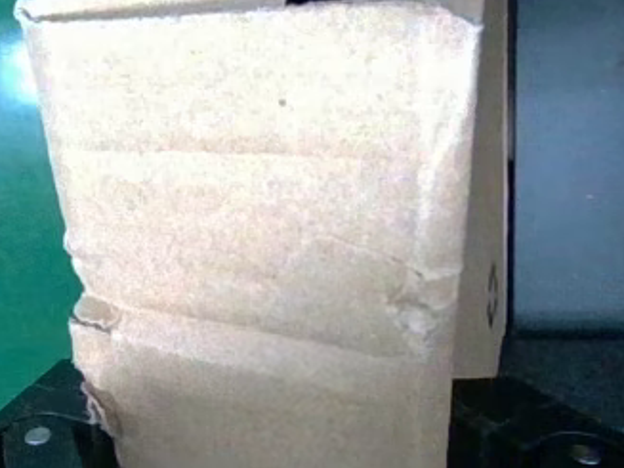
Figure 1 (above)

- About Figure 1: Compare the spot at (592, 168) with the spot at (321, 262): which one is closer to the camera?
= spot at (321, 262)
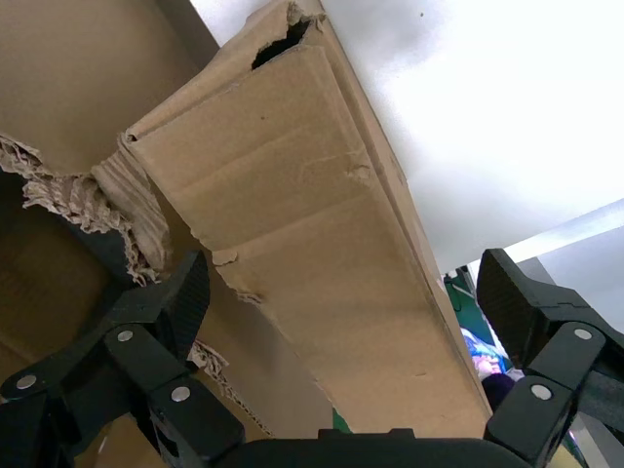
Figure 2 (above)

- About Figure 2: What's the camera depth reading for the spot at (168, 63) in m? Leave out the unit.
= 0.300
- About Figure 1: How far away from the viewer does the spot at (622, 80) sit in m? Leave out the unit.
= 0.396
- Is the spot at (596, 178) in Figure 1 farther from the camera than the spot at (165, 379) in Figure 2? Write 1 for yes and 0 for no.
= 1
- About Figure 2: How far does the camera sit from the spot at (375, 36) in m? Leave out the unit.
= 0.302
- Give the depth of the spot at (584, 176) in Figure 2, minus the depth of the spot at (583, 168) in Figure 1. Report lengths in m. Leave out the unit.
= -0.057
